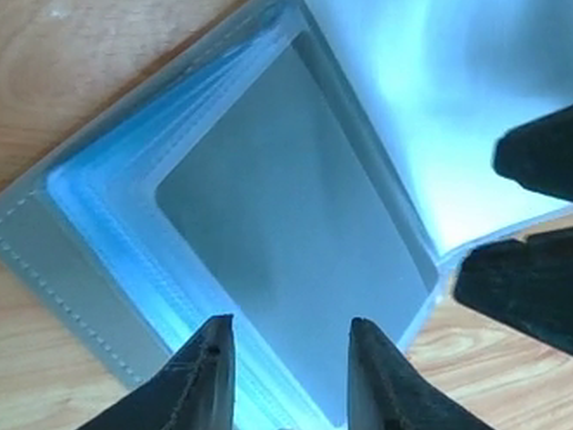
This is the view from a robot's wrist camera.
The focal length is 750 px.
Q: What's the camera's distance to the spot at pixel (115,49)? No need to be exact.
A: 16 cm
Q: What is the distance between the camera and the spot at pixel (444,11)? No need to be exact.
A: 18 cm
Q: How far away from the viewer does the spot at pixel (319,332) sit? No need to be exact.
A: 19 cm
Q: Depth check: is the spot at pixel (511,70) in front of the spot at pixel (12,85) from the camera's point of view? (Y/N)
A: N
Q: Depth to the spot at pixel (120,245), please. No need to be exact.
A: 16 cm
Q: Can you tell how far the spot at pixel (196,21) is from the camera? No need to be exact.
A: 17 cm
